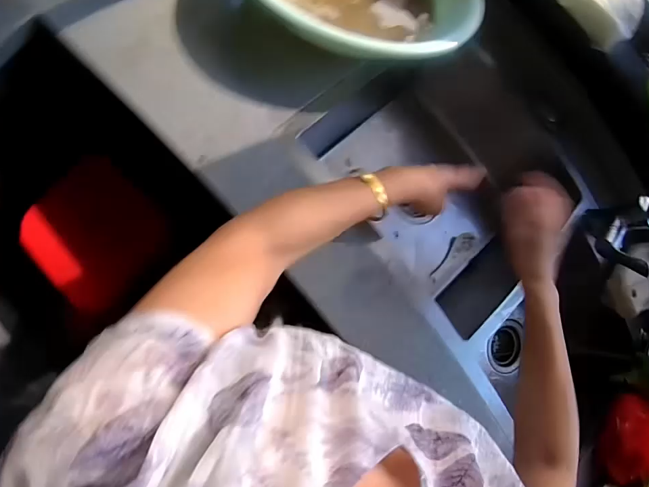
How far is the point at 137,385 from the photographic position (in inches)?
6.94

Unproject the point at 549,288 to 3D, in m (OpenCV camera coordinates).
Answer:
(0.260, 0.039, 0.427)

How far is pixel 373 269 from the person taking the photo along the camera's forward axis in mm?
550

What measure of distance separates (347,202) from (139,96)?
343mm

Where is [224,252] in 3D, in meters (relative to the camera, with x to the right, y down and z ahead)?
(-0.076, 0.007, 0.316)

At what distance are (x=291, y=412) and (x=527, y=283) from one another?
34.3cm

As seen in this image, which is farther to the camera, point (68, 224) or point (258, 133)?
point (68, 224)

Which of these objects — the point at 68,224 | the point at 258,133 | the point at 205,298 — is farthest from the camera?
the point at 68,224

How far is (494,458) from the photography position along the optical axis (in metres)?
0.282

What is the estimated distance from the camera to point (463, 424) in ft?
0.955

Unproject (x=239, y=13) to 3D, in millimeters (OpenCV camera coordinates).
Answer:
(-109, -364, 575)

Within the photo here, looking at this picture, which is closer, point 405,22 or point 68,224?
point 405,22

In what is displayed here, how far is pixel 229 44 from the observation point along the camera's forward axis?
566 mm

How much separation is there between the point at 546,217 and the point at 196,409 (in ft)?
1.398

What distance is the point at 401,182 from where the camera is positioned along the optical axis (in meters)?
0.456

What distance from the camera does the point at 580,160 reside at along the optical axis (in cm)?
64.6

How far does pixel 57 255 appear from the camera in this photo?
0.735 m

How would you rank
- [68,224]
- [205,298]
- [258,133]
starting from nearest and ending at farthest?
[205,298], [258,133], [68,224]

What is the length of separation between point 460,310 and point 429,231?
0.163m

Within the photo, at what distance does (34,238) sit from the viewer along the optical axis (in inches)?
29.03

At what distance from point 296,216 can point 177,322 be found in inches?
6.47

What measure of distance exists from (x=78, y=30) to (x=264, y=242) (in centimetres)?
50.6
